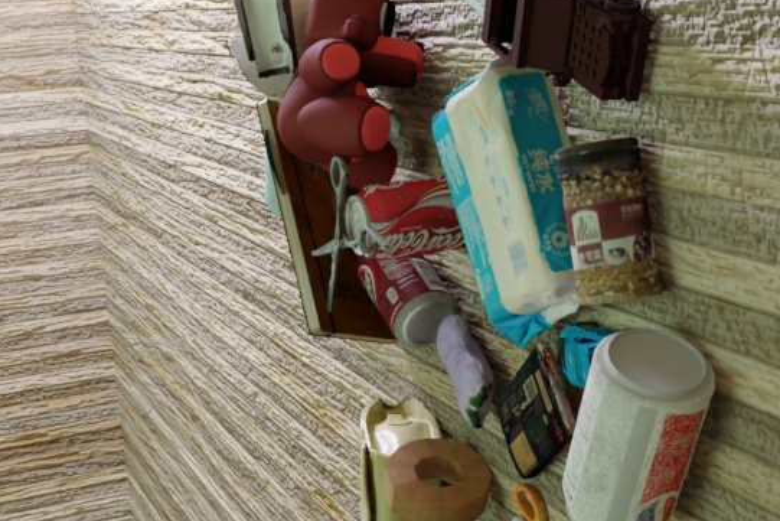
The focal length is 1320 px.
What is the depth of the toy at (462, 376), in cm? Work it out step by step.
Opposite edges: (443, 318), (482, 424)
Physical size across the line of sight: about 9.9 cm
Size in the image = sqrt((482 - 443)^2 + (424 - 318)^2) = 113 px
Distance from the camera = focal length * physical size / size in the image = 1320 * 9.9 / 113 = 115.6 cm
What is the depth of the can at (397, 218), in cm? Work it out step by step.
Opposite edges: (345, 218), (457, 218)
Physical size across the line of sight: about 9.6 cm
Size in the image = 457 - 345 = 112 px
Distance from the camera = focal length * physical size / size in the image = 1320 * 9.6 / 112 = 113.1 cm
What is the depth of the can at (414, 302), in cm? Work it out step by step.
Opposite edges: (369, 257), (424, 346)
Physical size across the line of sight: about 9.7 cm
Size in the image = sqrt((424 - 369)^2 + (346 - 257)^2) = 105 px
Distance from the camera = focal length * physical size / size in the image = 1320 * 9.7 / 105 = 121.9 cm
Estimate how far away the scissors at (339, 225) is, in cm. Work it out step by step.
Opposite edges: (337, 156), (328, 313)
Physical size across the line of sight: about 13.2 cm
Size in the image = sqrt((337 - 328)^2 + (313 - 156)^2) = 157 px
Distance from the camera = focal length * physical size / size in the image = 1320 * 13.2 / 157 = 111.0 cm
